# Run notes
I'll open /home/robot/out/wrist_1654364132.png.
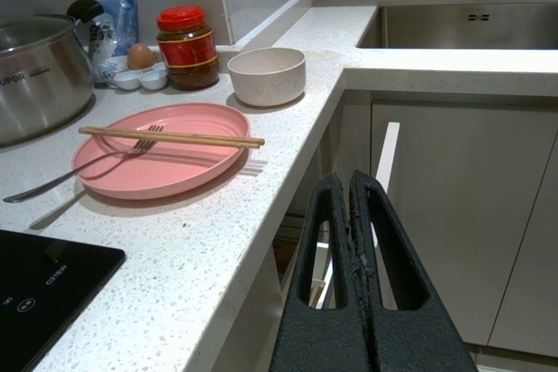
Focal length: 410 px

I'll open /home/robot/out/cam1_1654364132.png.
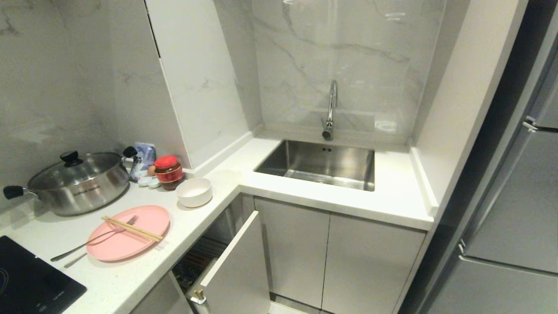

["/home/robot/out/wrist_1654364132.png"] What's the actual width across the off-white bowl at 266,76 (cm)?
10.7
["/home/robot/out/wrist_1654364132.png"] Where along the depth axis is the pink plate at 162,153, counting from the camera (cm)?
49.4
